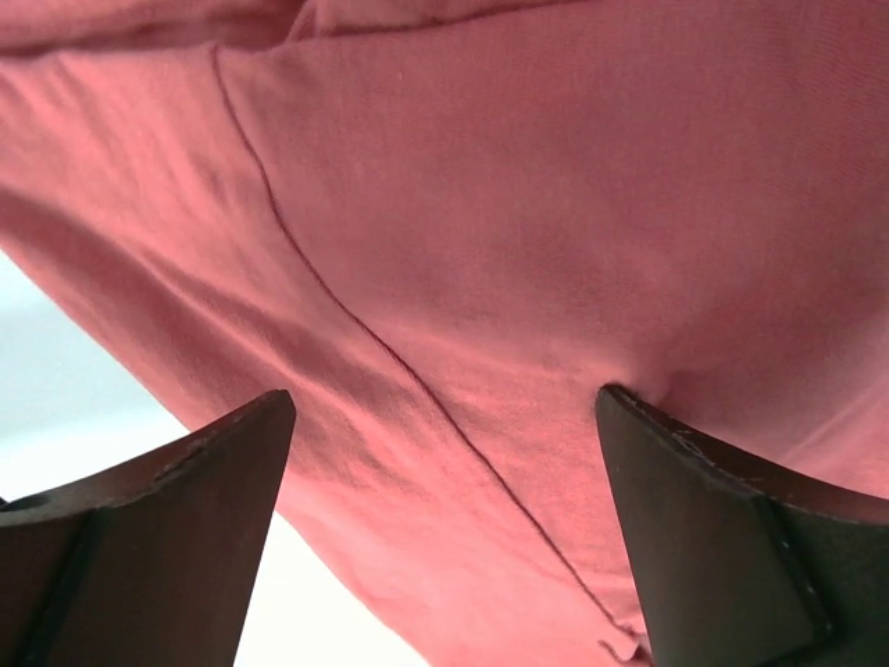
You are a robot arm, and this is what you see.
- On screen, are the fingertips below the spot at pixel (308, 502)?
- no
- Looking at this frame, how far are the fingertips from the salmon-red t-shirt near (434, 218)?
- 51 mm
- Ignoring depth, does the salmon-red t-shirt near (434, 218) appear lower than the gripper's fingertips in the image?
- no
